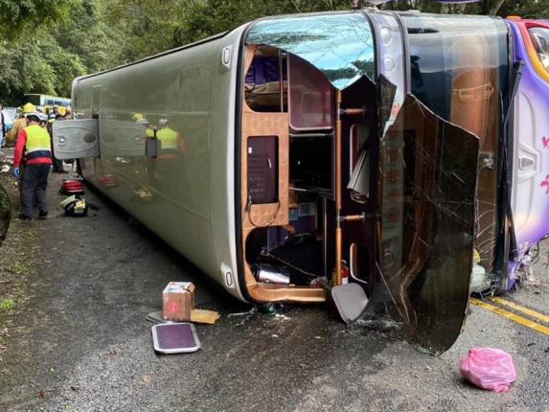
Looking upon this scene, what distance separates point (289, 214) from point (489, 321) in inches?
73.3

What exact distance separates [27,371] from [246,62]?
2800mm

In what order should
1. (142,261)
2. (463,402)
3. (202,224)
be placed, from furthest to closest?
1. (142,261)
2. (202,224)
3. (463,402)

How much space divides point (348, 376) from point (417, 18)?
2.82 meters

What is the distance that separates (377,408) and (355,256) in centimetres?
178

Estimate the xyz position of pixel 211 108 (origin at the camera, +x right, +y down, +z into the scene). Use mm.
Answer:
(-529, -809, 4792)

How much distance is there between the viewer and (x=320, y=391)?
378 centimetres

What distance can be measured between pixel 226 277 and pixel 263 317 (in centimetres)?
55

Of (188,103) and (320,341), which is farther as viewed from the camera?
(188,103)

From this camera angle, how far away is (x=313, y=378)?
396cm

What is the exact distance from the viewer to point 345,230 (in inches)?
203

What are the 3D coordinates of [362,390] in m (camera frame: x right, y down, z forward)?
(0.56, 1.18, 3.80)

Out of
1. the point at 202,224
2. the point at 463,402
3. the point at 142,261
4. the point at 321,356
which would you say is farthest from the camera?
the point at 142,261

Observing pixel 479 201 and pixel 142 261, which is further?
pixel 142 261

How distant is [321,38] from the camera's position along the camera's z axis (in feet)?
14.4

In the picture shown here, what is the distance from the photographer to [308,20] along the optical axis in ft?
14.8

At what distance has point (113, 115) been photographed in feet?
28.6

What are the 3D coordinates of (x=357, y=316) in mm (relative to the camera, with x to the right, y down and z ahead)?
(678, 908, 4845)

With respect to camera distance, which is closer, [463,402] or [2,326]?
[463,402]

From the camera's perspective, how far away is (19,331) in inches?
192

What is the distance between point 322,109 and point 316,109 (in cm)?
5

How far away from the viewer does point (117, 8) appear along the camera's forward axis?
31835mm

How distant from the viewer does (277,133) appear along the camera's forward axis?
4.64 metres
